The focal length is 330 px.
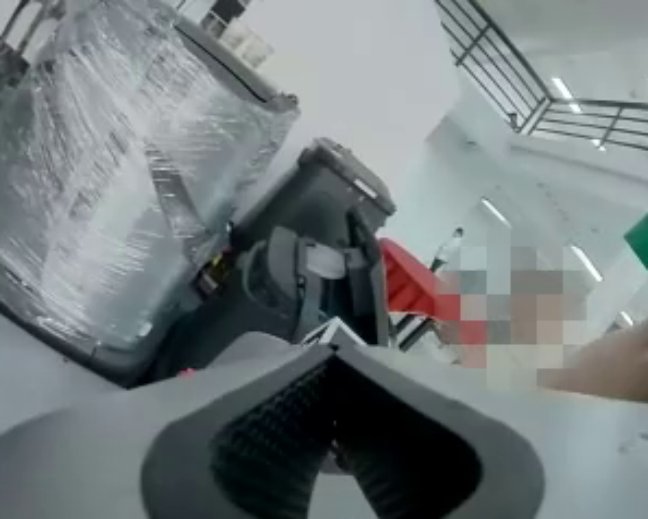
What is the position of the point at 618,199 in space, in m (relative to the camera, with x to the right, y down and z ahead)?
(2.686, -0.430, 2.368)

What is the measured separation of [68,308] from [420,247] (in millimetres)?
5673

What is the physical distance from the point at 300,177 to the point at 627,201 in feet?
9.549

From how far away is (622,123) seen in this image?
9.644 feet

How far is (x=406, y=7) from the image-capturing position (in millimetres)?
1863

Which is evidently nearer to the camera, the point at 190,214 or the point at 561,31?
the point at 190,214

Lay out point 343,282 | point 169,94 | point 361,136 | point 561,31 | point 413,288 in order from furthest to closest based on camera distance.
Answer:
point 561,31
point 361,136
point 413,288
point 343,282
point 169,94

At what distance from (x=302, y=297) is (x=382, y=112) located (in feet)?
5.903

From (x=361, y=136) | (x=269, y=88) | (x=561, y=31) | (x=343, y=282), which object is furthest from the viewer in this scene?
(x=561, y=31)

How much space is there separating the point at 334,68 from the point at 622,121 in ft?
12.300

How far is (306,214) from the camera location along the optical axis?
1.588 m

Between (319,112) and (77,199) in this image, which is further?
(319,112)

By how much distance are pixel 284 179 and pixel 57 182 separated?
1.131 metres

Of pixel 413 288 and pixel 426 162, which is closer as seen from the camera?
pixel 413 288

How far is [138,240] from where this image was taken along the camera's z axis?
0.745 metres

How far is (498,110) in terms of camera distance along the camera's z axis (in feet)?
13.025

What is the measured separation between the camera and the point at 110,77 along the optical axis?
1.866 ft

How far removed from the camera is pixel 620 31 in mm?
3091

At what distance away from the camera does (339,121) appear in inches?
85.70

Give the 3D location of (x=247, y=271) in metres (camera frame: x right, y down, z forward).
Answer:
(-0.236, 0.040, 1.023)

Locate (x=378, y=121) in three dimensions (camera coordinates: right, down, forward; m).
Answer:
(0.396, -0.993, 2.213)

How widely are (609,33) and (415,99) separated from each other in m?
4.463

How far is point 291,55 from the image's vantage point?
6.345 ft
